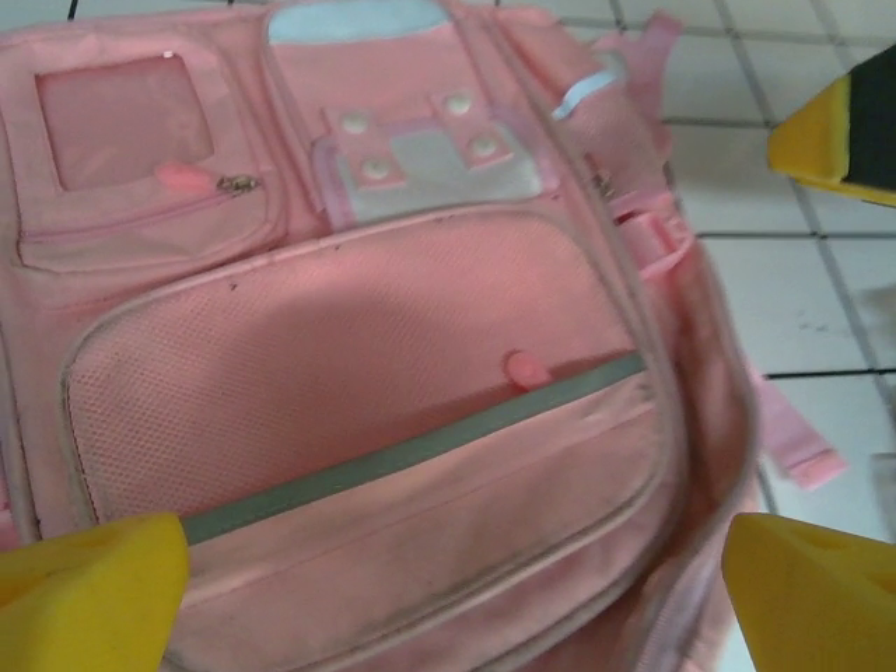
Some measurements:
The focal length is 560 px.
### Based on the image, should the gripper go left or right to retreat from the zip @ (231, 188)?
right

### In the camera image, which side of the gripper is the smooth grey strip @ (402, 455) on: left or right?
left

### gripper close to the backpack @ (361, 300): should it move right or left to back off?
right

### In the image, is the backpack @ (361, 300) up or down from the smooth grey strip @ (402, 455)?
up

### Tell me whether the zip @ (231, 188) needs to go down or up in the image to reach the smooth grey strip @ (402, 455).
down

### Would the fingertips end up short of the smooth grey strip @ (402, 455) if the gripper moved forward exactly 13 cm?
No.

